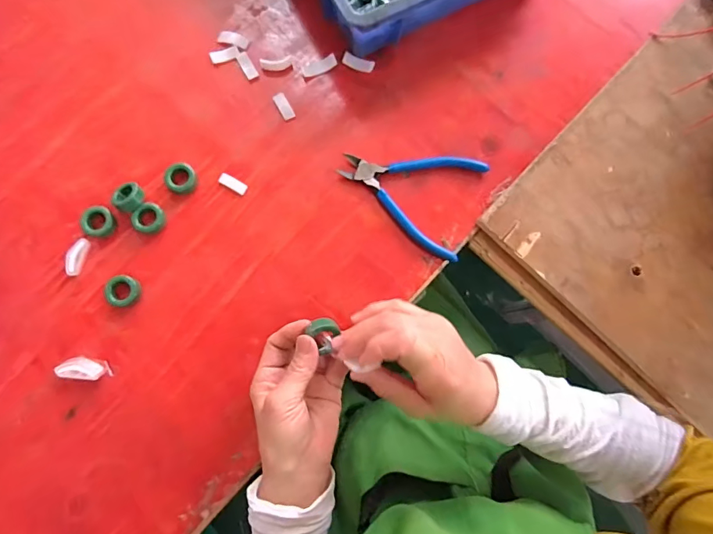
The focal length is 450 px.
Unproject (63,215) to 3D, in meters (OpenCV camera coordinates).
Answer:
(-0.297, -0.053, 0.456)

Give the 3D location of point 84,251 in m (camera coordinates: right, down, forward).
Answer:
(-0.269, -0.016, 0.445)

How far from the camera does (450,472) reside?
1.443ft

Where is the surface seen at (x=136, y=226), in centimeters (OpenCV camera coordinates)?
(-22.0, -4.0, 44.8)

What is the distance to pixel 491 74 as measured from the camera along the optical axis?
0.49 metres

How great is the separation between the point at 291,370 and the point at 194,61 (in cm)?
35.4

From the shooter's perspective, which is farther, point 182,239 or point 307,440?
point 182,239

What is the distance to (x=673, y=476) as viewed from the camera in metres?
0.36

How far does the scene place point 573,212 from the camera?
460mm

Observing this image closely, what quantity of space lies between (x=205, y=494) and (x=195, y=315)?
0.550 ft

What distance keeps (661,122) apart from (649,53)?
83 mm

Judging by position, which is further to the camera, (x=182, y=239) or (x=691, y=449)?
(x=182, y=239)

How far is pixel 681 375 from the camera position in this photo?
1.445 ft

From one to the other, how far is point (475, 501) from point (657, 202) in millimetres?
349

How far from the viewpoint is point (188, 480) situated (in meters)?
0.42

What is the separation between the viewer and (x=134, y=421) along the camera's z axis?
1.398 feet

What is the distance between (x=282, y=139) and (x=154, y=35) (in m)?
0.19

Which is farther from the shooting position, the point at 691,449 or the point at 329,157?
the point at 329,157

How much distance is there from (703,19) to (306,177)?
0.48m

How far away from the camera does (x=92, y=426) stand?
42.3cm

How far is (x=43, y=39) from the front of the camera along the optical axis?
492mm
